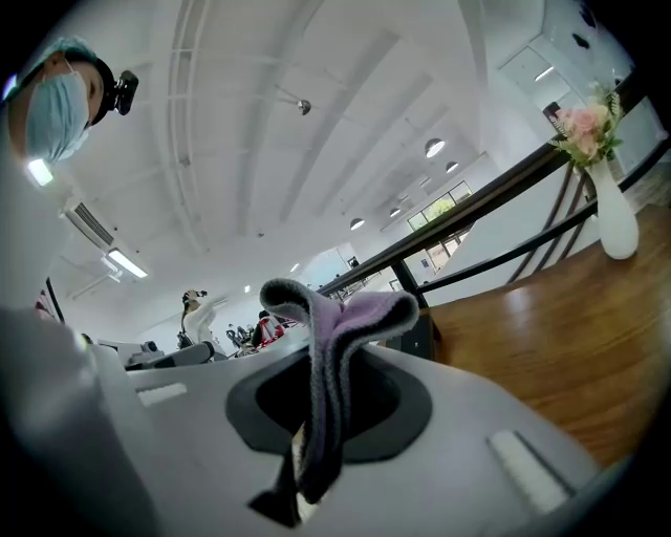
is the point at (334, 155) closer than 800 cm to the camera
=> Yes.
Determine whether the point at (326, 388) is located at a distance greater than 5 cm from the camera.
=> Yes.
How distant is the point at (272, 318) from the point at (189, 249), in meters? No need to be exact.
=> About 3.96 m.
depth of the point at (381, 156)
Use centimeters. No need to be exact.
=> About 439 cm.
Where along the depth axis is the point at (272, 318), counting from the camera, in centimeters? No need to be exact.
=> About 215 cm.
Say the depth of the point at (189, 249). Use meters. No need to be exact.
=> About 3.75 m.
